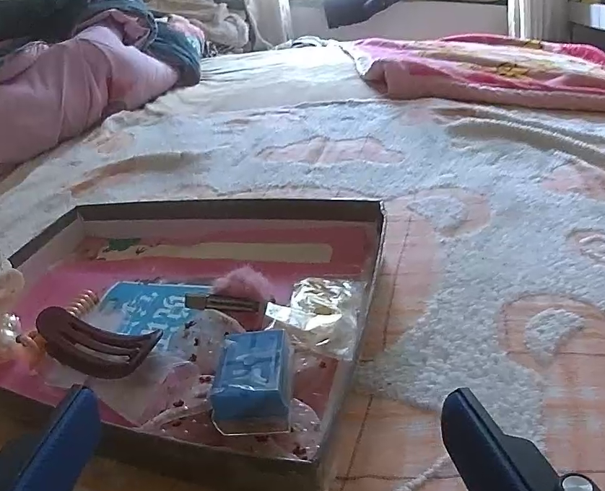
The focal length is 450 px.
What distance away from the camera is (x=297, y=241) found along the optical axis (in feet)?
1.175

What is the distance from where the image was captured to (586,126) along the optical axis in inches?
22.83

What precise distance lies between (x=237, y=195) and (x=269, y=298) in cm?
23.1

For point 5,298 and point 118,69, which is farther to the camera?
point 118,69

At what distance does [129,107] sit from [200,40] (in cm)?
49.7

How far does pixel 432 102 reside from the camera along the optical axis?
67.4cm

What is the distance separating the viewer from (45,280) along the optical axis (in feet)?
1.168

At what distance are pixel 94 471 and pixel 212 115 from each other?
70.3cm

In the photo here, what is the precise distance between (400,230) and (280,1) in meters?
2.505

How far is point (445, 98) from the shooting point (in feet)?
2.335

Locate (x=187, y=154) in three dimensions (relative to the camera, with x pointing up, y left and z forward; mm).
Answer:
(124, 154, 578)

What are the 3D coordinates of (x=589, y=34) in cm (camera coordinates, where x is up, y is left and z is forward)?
(130.0, -175.7, 205.1)

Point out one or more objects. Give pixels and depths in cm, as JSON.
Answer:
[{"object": "pink fluffy clip", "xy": [242, 290], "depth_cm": 25.9}, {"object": "shallow dark-rimmed box", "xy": [203, 462], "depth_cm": 16.2}, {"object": "blue packet", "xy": [253, 377], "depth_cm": 17.2}]

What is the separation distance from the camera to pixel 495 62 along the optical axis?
94.0cm

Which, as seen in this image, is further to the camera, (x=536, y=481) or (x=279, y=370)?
(x=279, y=370)

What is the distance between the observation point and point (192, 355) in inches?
8.33

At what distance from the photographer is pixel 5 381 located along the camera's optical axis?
0.244m

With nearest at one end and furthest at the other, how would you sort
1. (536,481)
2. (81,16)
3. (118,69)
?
1. (536,481)
2. (118,69)
3. (81,16)
